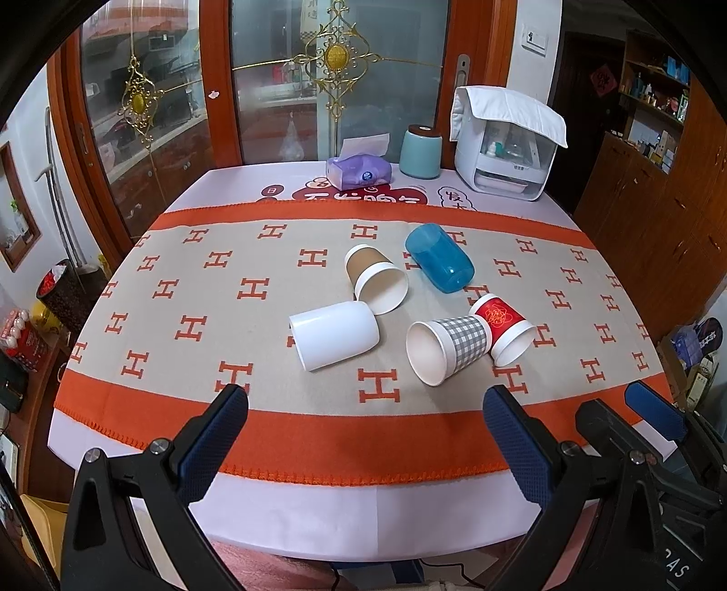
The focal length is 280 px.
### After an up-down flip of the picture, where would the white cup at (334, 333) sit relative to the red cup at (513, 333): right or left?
left

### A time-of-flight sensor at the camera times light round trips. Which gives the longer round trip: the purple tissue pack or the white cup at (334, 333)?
the purple tissue pack

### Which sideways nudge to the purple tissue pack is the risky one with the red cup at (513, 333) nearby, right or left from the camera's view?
right

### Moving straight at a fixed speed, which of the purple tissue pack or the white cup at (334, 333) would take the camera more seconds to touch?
the purple tissue pack

